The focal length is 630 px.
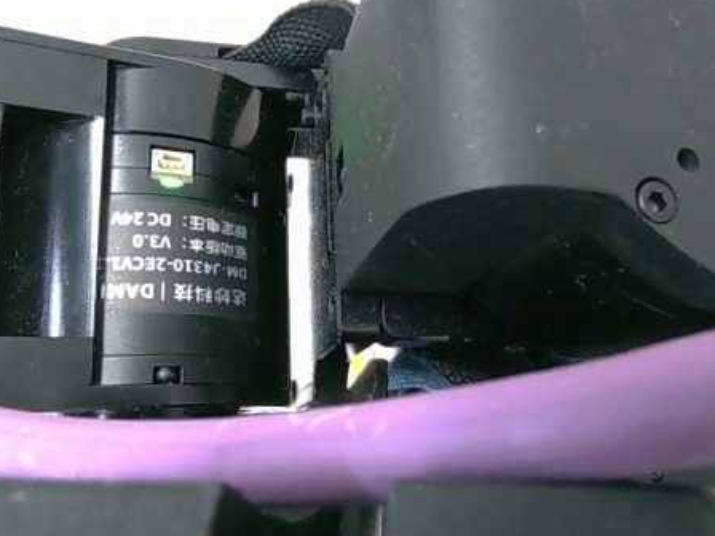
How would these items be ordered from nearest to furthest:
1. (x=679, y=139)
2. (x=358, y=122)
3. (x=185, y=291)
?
(x=679, y=139) → (x=358, y=122) → (x=185, y=291)

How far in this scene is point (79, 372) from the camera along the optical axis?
0.338 ft

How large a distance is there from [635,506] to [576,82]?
0.042 metres

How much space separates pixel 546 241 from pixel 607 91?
1.8 centimetres

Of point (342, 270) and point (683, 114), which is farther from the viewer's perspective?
point (342, 270)

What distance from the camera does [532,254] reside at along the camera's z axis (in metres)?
0.074

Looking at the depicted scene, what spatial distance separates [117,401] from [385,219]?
5.8 centimetres

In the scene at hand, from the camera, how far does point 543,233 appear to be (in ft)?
0.222

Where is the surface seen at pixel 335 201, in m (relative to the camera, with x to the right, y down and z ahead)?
(-0.003, -0.010, 0.097)

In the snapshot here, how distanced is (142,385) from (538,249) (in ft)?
0.223

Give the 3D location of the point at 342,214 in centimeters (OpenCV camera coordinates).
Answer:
(-0.2, -0.8, 9.1)

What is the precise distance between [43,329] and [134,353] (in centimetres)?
1.5

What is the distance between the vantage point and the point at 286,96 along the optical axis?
0.411 ft

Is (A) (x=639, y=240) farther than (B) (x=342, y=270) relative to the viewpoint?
No

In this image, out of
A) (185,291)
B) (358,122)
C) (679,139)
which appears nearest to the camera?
(679,139)

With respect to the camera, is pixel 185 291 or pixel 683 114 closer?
pixel 683 114

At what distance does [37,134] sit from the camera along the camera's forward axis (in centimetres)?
11.4

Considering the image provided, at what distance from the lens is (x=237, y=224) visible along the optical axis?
0.390 feet

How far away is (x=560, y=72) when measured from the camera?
0.059 metres

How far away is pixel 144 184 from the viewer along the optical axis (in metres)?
0.112

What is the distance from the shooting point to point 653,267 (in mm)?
62

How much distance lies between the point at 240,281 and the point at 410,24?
62 millimetres

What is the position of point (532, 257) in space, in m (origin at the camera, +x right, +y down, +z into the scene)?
(0.021, -0.001, 0.074)
